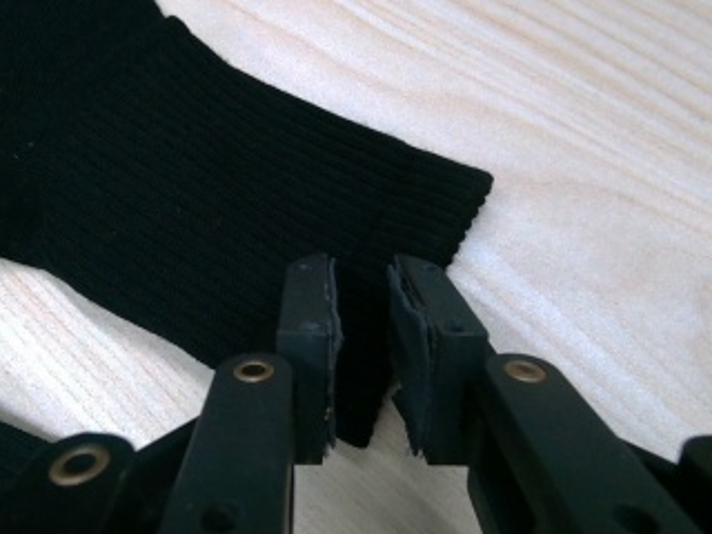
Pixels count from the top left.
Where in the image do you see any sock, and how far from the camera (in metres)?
<181, 210>, 0.108 m
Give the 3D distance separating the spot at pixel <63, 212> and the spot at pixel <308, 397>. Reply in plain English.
The distance is about 0.078 m.
